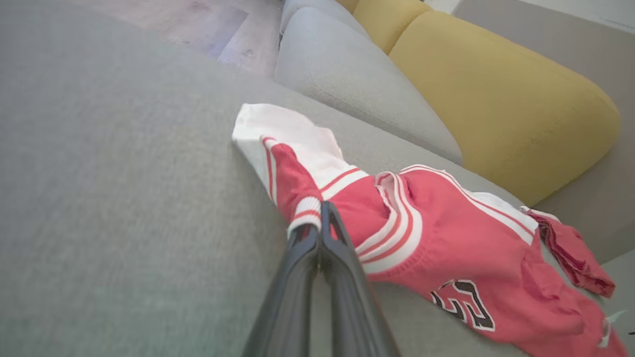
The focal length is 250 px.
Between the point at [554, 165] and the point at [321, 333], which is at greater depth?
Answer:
The point at [554, 165]
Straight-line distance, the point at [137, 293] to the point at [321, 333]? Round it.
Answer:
0.10 metres
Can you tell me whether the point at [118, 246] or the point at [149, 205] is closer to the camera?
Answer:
The point at [118, 246]
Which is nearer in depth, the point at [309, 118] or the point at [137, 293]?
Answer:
The point at [137, 293]
